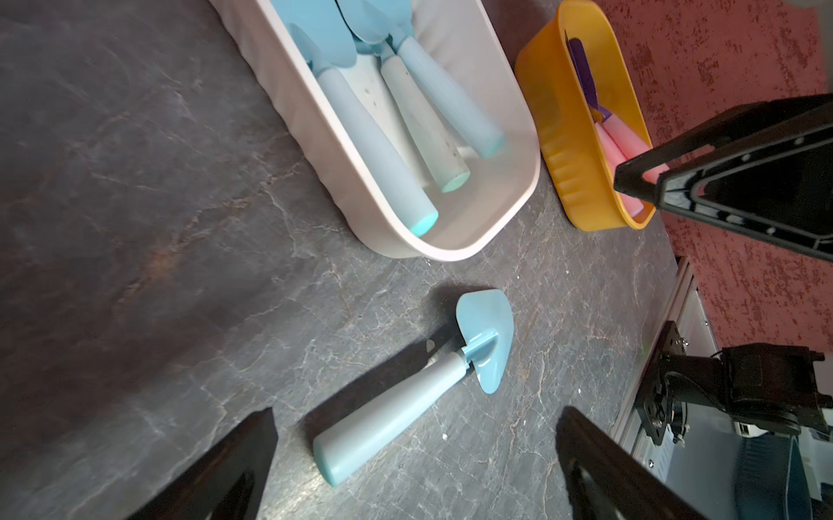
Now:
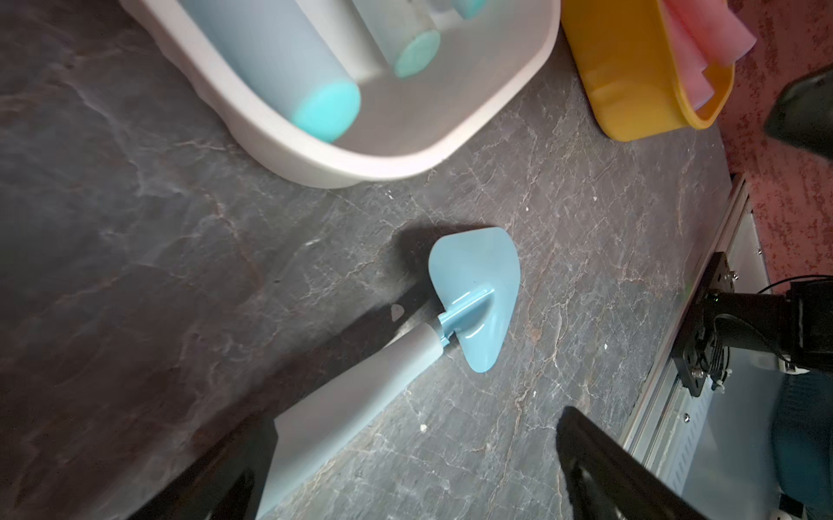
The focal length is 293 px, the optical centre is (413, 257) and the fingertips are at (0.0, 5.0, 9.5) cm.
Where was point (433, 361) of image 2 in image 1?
[455, 383]
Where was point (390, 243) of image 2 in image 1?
[428, 296]
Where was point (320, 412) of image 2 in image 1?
[381, 411]
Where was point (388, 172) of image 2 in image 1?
[447, 257]
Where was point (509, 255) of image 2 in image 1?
[506, 310]
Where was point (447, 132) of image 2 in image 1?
[479, 233]
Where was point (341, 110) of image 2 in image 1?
[430, 222]
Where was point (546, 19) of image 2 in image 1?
[534, 159]
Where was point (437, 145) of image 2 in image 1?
[475, 242]
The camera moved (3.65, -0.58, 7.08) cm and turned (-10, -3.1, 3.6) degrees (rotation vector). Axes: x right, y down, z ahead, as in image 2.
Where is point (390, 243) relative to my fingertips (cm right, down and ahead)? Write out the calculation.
Same point in image 1: (428, 296)
Lens distortion: small
With the camera's turn undone = (428, 296) rotated by (10, 3.1, -3.6) degrees = (445, 243)
Shift in x = 445 − 390 = 55 px
Pixels from centre = 445 − 413 = 32 px
Depth = (focal length × move right − pixels from centre × move ahead) / shift = (293 × 3.65 − 32 × 7.08) / 55 = (1069.45 − 226.56) / 55 = 842.89 / 55 = 15.3 cm
Right of the camera = (x − centre x) × depth / focal length = (390 − 413) × 15.3 / 293 = -1.2 cm
Down from the camera = (y − centre y) × depth / focal length = (243 − 257) × 15.3 / 293 = -0.7 cm
Offset = (right, down, depth) − fingertips = (-1.2, -0.7, 15.3) − (0.0, 5.0, 9.5) = (-1.2, -5.7, 5.8) cm
Between the fingers? no
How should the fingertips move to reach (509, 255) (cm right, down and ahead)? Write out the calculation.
Same point in image 1: (506, 310)
Lens distortion: small
With the camera's turn undone = (506, 310) rotated by (10, 3.1, -3.6) degrees = (524, 252)
Shift in x = 524 − 509 = 15 px
Pixels from centre = 524 − 413 = 111 px
Depth = (focal length × move right − pixels from centre × move ahead) / shift = (293 × 3.65 − 111 × 7.08) / 15 = (1069.45 − 785.88) / 15 = 283.57 / 15 = 18.9 cm
Right of the camera = (x − centre x) × depth / focal length = (509 − 413) × 18.9 / 293 = 6.2 cm
Down from the camera = (y − centre y) × depth / focal length = (255 − 257) × 18.9 / 293 = -0.1 cm
Offset = (right, down, depth) − fingertips = (6.2, -0.1, 18.9) − (0.0, 5.0, 9.5) = (6.2, -5.1, 9.4) cm
Between the fingers? no
